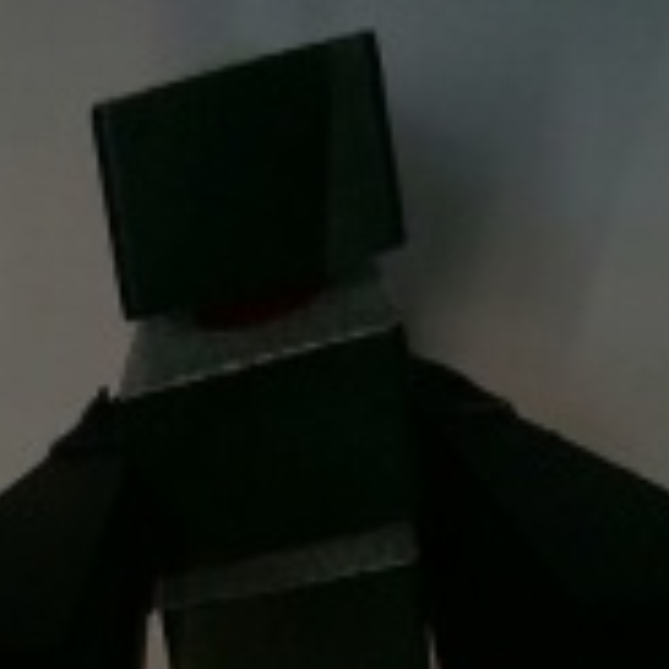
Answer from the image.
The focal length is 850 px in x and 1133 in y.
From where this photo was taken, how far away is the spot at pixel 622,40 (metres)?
approx. 0.130 metres
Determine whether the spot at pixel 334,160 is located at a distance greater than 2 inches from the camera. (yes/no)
yes
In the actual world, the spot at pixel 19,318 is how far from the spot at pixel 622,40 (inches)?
approx. 4.3 inches
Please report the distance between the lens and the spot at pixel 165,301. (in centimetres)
approx. 10.1 centimetres
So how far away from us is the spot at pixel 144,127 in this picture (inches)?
approx. 3.9 inches
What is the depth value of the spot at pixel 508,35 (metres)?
approx. 0.132 metres
